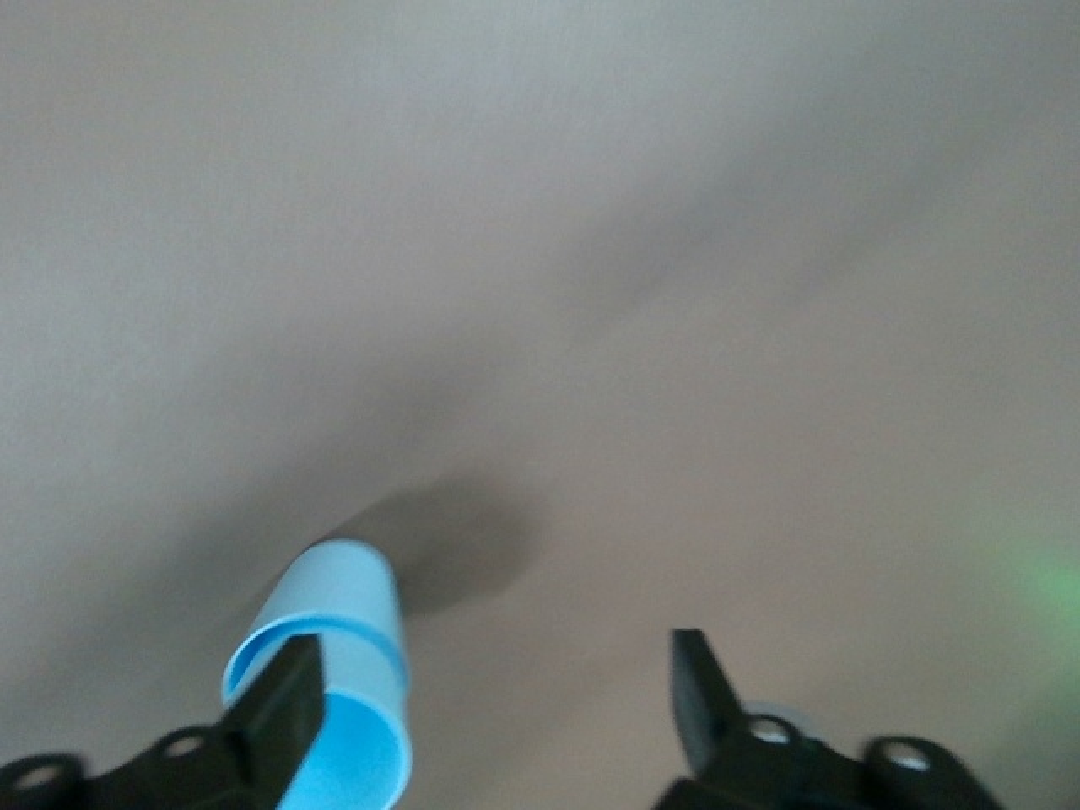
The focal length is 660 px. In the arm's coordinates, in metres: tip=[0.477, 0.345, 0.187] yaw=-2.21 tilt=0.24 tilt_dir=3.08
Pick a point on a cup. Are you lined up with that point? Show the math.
Cup: pixel (334, 594)
Going straight down, the gripper lands at: (471, 408)
Gap right in the image ≈ -0.065 m
Gap up in the image ≈ -0.058 m
Image right, in the arm's axes = (cos(yaw), sin(yaw)) = (cos(-2.21), sin(-2.21)) = (-0.597, -0.803)
Image up, in the arm's axes = (-sin(yaw), cos(yaw)) = (0.803, -0.597)
Move = gap right · image right + gap up · image up = -0.065 · (-0.597, -0.803) + (-0.058) · (0.803, -0.597) = (-0.008, 0.087) m
New position = tip + move = (0.477, 0.345) + (-0.008, 0.087) = (0.469, 0.432) m
Length of the move = √((-0.008)² + 0.087²) = 0.087 m
Lined up (within 0.02 m)? 0.087 ≥ 0.02, so no
